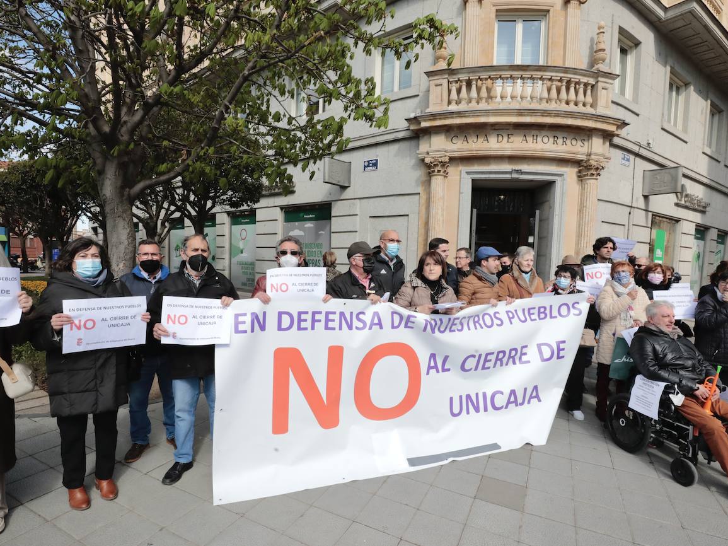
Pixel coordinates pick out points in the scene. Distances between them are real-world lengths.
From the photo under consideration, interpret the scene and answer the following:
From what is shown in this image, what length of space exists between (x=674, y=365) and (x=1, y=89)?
759 centimetres

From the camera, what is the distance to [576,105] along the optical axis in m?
9.09

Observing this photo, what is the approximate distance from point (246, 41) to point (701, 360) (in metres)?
5.47

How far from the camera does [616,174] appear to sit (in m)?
10.0

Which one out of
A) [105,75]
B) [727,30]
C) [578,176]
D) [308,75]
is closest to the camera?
[308,75]

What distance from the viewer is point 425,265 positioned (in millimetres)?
3935

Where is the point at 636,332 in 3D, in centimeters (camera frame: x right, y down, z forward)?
(248, 54, 374)

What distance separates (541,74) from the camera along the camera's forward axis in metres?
8.86

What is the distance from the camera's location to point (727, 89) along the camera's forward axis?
14057 mm

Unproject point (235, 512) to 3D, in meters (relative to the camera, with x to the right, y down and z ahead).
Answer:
(-0.85, 1.58, 2.66)

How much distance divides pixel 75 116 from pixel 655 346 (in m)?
6.70

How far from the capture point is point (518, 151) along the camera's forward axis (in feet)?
29.8

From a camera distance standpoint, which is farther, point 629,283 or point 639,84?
point 639,84

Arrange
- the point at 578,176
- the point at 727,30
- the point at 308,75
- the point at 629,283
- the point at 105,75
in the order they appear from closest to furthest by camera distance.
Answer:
1. the point at 629,283
2. the point at 308,75
3. the point at 578,176
4. the point at 727,30
5. the point at 105,75

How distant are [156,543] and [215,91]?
5.79 m

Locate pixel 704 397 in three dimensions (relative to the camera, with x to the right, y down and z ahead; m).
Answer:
(2.65, 0.97, 3.20)

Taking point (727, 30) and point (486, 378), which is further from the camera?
point (727, 30)

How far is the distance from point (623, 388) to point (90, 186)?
7846 mm

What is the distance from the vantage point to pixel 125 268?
5.51 m

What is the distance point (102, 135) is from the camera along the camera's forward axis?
5.17m

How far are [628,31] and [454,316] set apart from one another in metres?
10.7

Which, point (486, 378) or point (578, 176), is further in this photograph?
point (578, 176)

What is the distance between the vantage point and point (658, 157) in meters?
11.2
